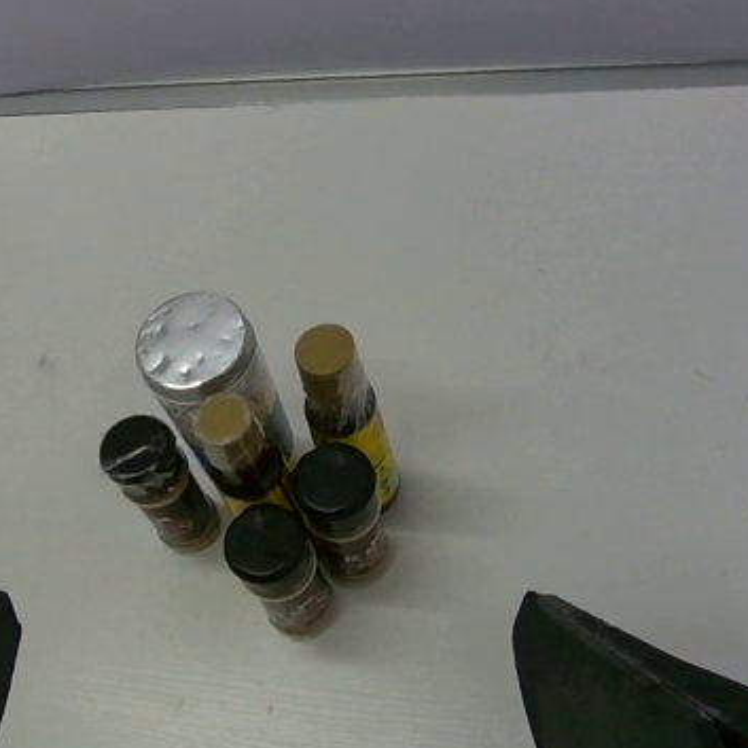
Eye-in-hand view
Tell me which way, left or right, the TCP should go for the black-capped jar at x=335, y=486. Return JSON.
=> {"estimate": "right"}
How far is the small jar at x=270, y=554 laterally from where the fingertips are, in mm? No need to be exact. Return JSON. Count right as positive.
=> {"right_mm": 4}
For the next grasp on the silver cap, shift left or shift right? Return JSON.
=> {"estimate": "left"}
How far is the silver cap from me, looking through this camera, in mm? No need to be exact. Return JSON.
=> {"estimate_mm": 400}
